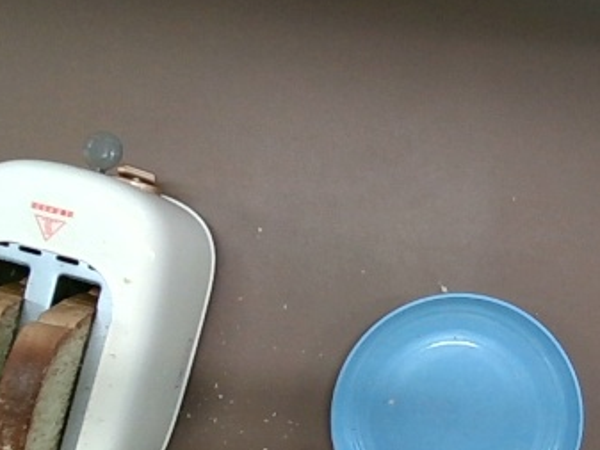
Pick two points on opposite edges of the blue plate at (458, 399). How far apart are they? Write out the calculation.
Actual span ≈ 19.8 cm
Opposite edges: (332, 418), (583, 418)
Span in pixels = 583 - 332 = 251 px
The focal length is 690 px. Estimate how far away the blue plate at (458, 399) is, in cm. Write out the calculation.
Distance = focal length · actual span / span in pixels = 690 · 19.8 / 251 = 54.4 cm
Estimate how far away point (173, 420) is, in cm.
52.4
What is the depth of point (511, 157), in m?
0.561
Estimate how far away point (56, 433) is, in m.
0.383
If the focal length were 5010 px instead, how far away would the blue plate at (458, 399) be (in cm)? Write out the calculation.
Distance = focal length · actual span / span in pixels = 5010 · 19.8 / 251 = 395.2 cm
